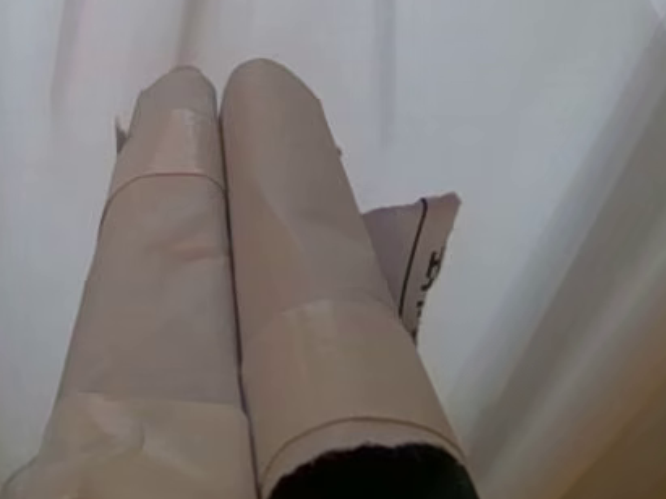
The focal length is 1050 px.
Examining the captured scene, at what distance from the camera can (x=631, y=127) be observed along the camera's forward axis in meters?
0.75

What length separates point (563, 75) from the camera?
71.9 cm

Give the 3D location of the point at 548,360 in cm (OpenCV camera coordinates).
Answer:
(16.0, 8.4, 87.0)

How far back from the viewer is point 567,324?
845 millimetres

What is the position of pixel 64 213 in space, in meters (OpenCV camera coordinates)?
(-0.168, -0.022, 0.642)

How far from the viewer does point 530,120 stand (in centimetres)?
74.8

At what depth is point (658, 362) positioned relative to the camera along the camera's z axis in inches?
30.49

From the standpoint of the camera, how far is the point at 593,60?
0.71 meters

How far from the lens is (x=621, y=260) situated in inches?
31.02

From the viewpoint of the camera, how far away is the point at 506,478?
93.1cm

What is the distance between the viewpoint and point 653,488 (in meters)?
0.97
